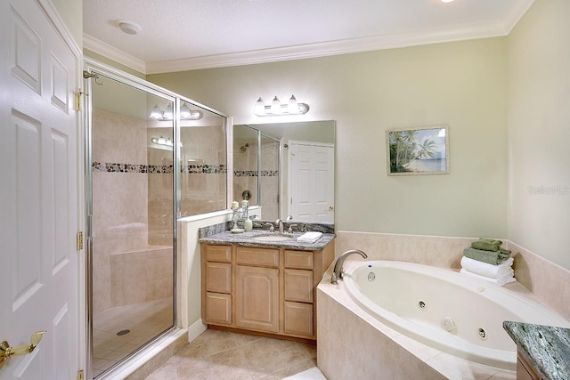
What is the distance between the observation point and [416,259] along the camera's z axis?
2.79 metres

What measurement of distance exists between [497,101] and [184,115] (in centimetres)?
268

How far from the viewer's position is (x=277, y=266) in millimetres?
2570

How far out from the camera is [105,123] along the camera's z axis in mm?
2654

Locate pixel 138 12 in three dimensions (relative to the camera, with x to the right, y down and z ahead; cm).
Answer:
(-112, -135, 238)

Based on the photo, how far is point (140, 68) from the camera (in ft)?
11.1

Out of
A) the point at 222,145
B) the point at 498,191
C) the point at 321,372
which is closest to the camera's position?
the point at 321,372

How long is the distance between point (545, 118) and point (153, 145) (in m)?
3.07

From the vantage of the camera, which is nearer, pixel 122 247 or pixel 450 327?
pixel 450 327

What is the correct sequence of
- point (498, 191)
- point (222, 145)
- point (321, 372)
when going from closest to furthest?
1. point (321, 372)
2. point (498, 191)
3. point (222, 145)

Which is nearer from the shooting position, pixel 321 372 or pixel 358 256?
pixel 321 372

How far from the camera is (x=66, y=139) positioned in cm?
135

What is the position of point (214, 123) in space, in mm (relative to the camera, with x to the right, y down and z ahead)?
(-730, -689, 3209)

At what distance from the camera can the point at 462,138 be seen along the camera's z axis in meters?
2.65

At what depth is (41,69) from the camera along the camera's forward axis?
3.55ft

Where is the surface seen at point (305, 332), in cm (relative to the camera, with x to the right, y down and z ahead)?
(16, 115, 251)

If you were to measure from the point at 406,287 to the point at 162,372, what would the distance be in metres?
1.99

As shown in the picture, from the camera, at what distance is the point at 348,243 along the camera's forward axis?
9.69 ft

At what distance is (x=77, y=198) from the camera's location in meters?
1.51

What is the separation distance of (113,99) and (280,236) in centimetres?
186

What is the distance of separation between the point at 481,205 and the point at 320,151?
1.46m

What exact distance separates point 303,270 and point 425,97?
1830 mm

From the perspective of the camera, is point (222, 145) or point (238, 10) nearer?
point (238, 10)
